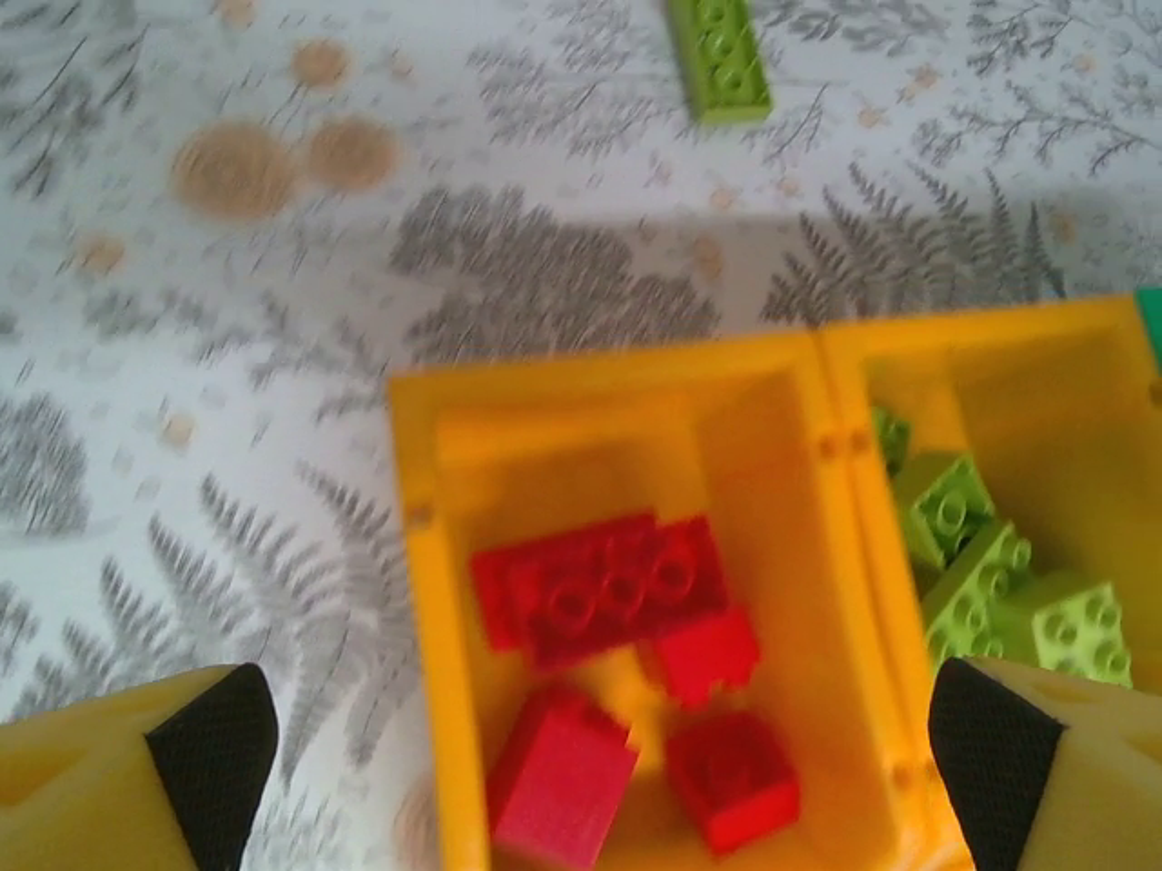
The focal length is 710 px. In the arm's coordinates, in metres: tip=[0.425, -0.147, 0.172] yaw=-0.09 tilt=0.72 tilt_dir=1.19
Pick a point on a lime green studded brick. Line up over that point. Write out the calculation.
Lime green studded brick: pixel (1059, 625)
Where the gripper would land: (494, 642)
Error right in the picture: about 0.177 m
Error up in the picture: about 0.002 m
Picture right, in the arm's axes = (cos(yaw), sin(yaw)) = (cos(-0.09), sin(-0.09)) = (0.996, -0.090)
Picture up, in the arm's axes = (-sin(yaw), cos(yaw)) = (0.090, 0.996)
Move = error right * picture right + error up * picture up = 0.177 * (0.996, -0.090) + 0.002 * (0.090, 0.996) = (0.176, -0.014) m
Goal = tip + move = (0.425, -0.147) + (0.176, -0.014) = (0.601, -0.161) m
Length of the move = sqrt(0.176^2 + (-0.014)^2) = 0.177 m
Lined up to begin with (within 0.02 m)? 0.177 >= 0.02, so no
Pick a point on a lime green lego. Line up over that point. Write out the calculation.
Lime green lego: pixel (716, 40)
Where the gripper would land: (494, 642)
Error right in the picture: about 0.088 m
Error up in the picture: about 0.239 m
Picture right, in the arm's axes = (cos(yaw), sin(yaw)) = (cos(-0.09), sin(-0.09)) = (0.996, -0.090)
Picture up, in the arm's axes = (-sin(yaw), cos(yaw)) = (0.090, 0.996)
Move = error right * picture right + error up * picture up = 0.088 * (0.996, -0.090) + 0.239 * (0.090, 0.996) = (0.109, 0.230) m
Goal = tip + move = (0.425, -0.147) + (0.109, 0.230) = (0.534, 0.083) m
Length of the move = sqrt(0.109^2 + 0.230^2) = 0.255 m
Lined up to begin with (within 0.02 m)? 0.255 >= 0.02, so no
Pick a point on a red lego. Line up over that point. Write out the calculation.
Red lego: pixel (732, 779)
Where the gripper would land: (494, 642)
Error right in the picture: about 0.074 m
Error up in the picture: about -0.044 m
Picture right, in the arm's axes = (cos(yaw), sin(yaw)) = (cos(-0.09), sin(-0.09)) = (0.996, -0.090)
Picture up, in the arm's axes = (-sin(yaw), cos(yaw)) = (0.090, 0.996)
Move = error right * picture right + error up * picture up = 0.074 * (0.996, -0.090) + (-0.044) * (0.090, 0.996) = (0.070, -0.050) m
Goal = tip + move = (0.425, -0.147) + (0.070, -0.050) = (0.495, -0.197) m
Length of the move = sqrt(0.070^2 + (-0.050)^2) = 0.086 m
Lined up to begin with (within 0.02 m)? 0.086 >= 0.02, so no
